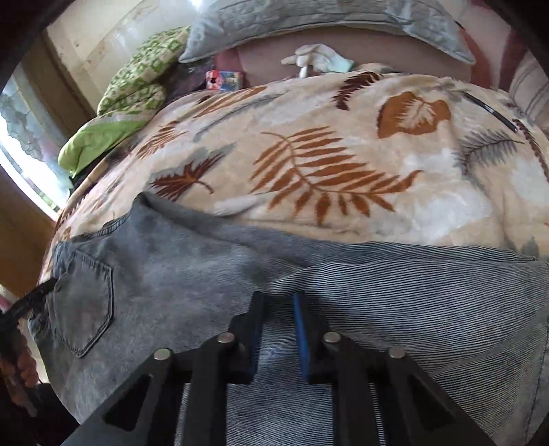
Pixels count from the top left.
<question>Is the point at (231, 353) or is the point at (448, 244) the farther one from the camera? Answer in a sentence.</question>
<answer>Comparing the point at (231, 353) with the point at (448, 244), the object at greater depth is the point at (448, 244).</answer>
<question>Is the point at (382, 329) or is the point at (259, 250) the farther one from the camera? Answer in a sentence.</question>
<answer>Comparing the point at (382, 329) with the point at (259, 250), the object at greater depth is the point at (259, 250).</answer>
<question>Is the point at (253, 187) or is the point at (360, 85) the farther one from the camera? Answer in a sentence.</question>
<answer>Comparing the point at (253, 187) with the point at (360, 85), the object at greater depth is the point at (360, 85).</answer>
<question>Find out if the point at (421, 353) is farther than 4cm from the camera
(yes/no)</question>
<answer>Yes</answer>
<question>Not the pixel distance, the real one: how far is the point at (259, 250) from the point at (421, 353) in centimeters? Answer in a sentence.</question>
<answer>Going straight from the point at (259, 250) to the point at (421, 353) covers 11.5cm.</answer>
